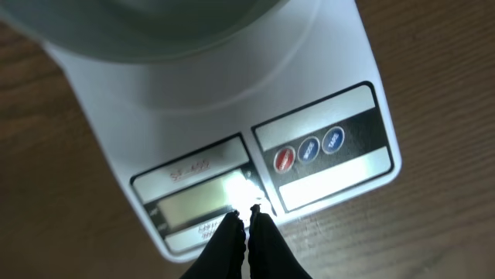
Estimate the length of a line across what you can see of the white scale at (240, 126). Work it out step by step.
Physical size: about 15.0 cm
Edges: (106, 156), (375, 63)
Apparent size = sqrt((375 - 106)^2 + (156 - 63)^2) = 285 px
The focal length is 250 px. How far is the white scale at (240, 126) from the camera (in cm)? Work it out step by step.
Distance from the camera = focal length * physical size / apparent size = 250 * 15.0 / 285 = 13.2 cm
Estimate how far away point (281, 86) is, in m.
0.129
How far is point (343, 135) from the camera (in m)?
0.136
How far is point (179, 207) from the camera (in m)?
0.141
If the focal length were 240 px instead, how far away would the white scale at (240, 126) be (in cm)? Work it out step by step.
Distance from the camera = focal length * physical size / apparent size = 240 * 15.0 / 285 = 12.6 cm
